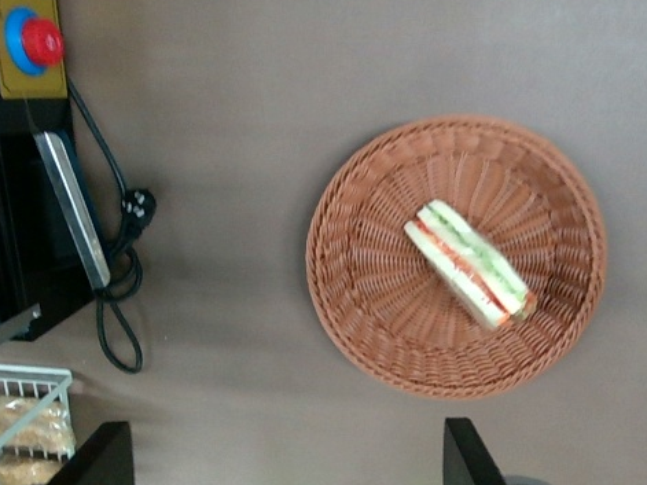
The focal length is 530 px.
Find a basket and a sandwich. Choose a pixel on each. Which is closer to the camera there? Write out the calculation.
Basket: at (383, 305), depth: about 59.2 cm
Sandwich: at (478, 274), depth: about 48.7 cm
Depths: 48.7 < 59.2
Closer: sandwich
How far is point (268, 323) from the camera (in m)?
0.62
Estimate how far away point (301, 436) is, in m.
0.66
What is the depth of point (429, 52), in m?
0.53
